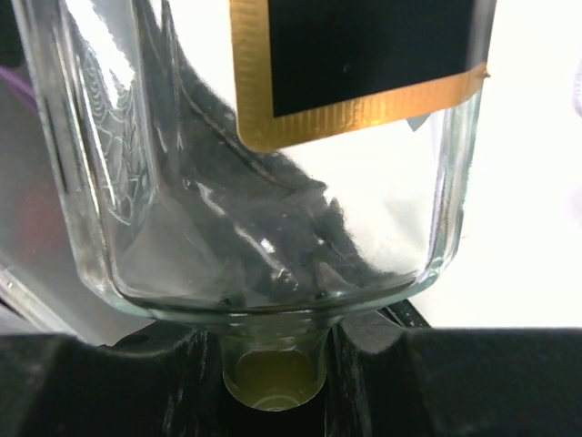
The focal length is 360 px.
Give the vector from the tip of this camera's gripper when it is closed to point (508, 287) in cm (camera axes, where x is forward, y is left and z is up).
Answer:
(19.9, -21.8, -4.6)

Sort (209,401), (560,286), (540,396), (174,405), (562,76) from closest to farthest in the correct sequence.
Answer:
(540,396)
(174,405)
(209,401)
(562,76)
(560,286)

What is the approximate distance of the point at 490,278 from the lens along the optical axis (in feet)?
1.144

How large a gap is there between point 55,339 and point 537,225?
365 millimetres

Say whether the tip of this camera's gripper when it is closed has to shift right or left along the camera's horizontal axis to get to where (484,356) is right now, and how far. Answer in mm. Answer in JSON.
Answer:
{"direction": "right", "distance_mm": 24}

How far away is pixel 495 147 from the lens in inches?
11.51

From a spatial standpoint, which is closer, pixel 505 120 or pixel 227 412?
pixel 227 412

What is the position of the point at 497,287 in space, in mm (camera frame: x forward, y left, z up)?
(351, -203, -66)

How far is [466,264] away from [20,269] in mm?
660

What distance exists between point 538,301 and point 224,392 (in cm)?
35.6

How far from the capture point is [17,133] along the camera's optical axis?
1.425 feet

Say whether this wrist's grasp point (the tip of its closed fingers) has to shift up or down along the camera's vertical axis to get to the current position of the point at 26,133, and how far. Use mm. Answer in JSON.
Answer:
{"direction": "up", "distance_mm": 126}

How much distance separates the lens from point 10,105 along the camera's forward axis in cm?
41.5

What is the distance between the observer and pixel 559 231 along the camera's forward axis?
1.013 ft

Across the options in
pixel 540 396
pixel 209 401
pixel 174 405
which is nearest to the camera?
pixel 540 396

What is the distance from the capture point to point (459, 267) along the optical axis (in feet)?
1.156

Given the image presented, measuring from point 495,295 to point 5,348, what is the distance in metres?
0.402

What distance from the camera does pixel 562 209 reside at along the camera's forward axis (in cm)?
30.0

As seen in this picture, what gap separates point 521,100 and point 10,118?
542 mm

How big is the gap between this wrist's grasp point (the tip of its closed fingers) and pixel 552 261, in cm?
30.0

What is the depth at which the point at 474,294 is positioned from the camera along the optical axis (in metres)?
0.363

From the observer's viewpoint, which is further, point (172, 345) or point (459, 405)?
point (172, 345)

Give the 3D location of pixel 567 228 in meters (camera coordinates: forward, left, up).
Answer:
(0.305, -0.238, -0.007)

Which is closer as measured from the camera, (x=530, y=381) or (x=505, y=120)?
(x=530, y=381)

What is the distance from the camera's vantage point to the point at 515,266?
0.336 metres

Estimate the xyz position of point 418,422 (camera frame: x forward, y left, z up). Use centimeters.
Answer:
(3.8, -1.4, -2.2)

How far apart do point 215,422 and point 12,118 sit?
492 mm
